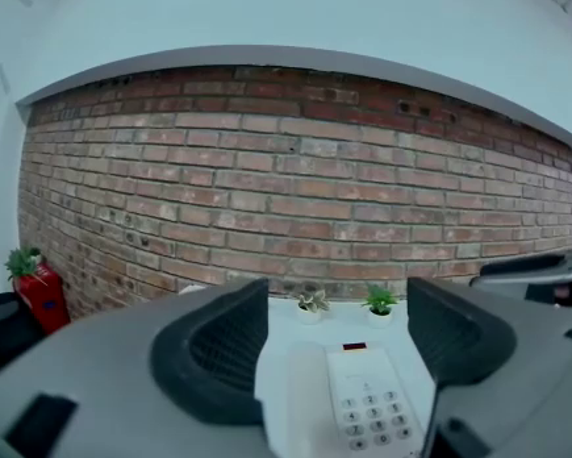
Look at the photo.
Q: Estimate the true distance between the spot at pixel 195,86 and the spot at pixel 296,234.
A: About 58.0 centimetres.
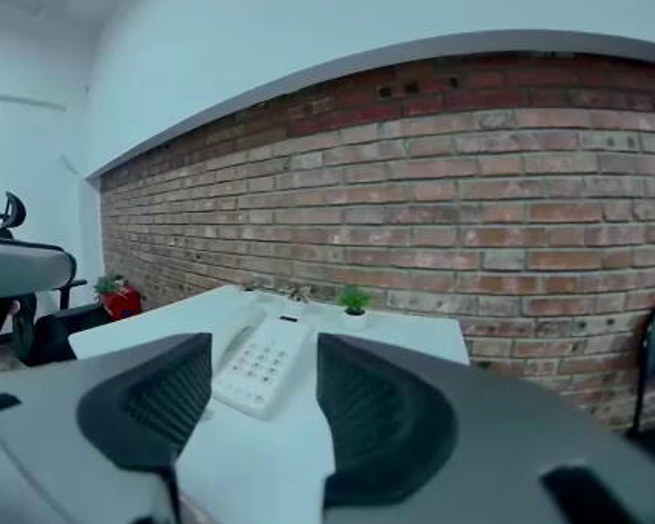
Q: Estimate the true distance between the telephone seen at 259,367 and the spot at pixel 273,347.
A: About 4.8 centimetres.
